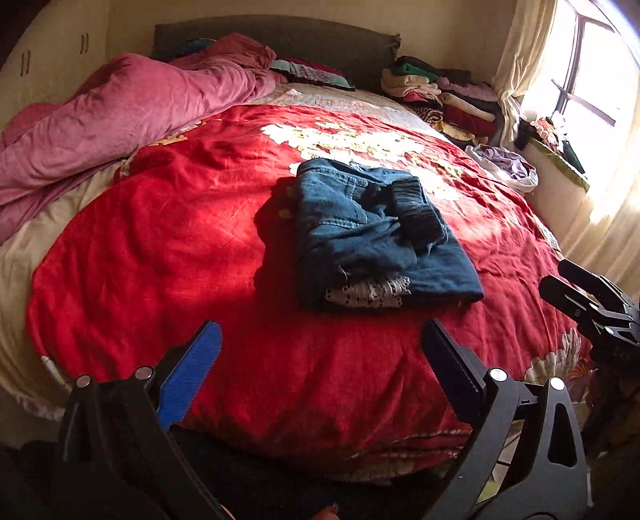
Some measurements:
1. depth from camera for the red floral bedspread at x=168, y=248
200 millimeters
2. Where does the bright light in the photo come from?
Bright daylight comes in through the window on the right, leaving the bottom of the picture in shadow.
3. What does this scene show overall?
A bedroom seen from a camera with two dark gripper jaws at the bottom of the view. A bed with a red floral cover fills most of the picture, with folded denim lying on it and a rumpled pink cover to the left. Piles of folded clothes sit at the back right near a curtained window.
4. Could you work out the distance between the red floral bedspread at x=168, y=248 and the spot at x=508, y=270?
417 millimeters
5. How far back from the lens is the spot at x=138, y=195?
224 millimeters
6. what depth is the spot at x=508, y=270 at
275 millimeters
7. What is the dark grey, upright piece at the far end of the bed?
A headboard
